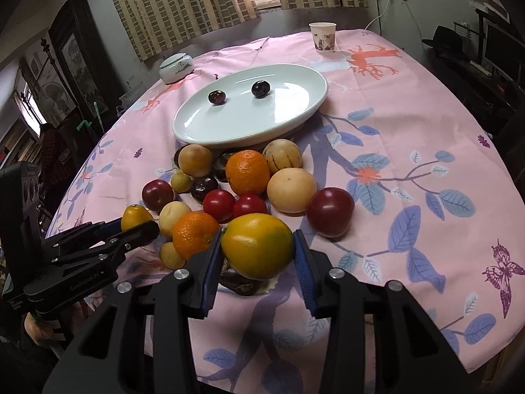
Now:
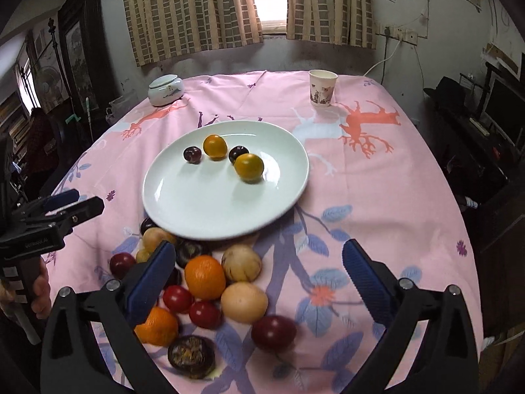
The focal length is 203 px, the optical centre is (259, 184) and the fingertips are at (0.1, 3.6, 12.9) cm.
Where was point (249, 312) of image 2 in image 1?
[300, 191]
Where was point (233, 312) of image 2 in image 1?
[283, 197]
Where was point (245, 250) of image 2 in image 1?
[284, 140]
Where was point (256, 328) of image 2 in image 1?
[311, 206]
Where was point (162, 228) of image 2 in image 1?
[196, 143]
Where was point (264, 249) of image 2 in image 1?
[301, 148]
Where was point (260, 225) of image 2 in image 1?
[294, 119]
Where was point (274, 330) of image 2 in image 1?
[330, 201]
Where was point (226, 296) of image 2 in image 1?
[273, 182]
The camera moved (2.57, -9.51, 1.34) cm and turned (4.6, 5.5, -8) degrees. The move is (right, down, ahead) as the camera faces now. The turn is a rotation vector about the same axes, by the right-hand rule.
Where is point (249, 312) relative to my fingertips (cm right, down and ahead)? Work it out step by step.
Match in image 1: (300, 191)
Lens distortion: too large to triangulate
Depth by eye ≈ 15.8 cm
Right of the camera ≈ -0.9 cm
Down from the camera ≈ 11.6 cm
From the fingertips = (right, down, depth) − fingertips = (-0.9, 11.6, 15.8) − (0.1, 3.6, 12.9) = (-1.0, 8.0, 2.9) cm
Between the fingers? no
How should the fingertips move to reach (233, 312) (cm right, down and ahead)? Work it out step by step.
Match in image 1: (283, 197)
Lens distortion: too large to triangulate
Depth by eye ≈ 16.0 cm
Right of the camera ≈ -2.4 cm
Down from the camera ≈ 11.8 cm
From the fingertips = (right, down, depth) − fingertips = (-2.4, 11.8, 16.0) − (0.1, 3.6, 12.9) = (-2.5, 8.2, 3.1) cm
Between the fingers? no
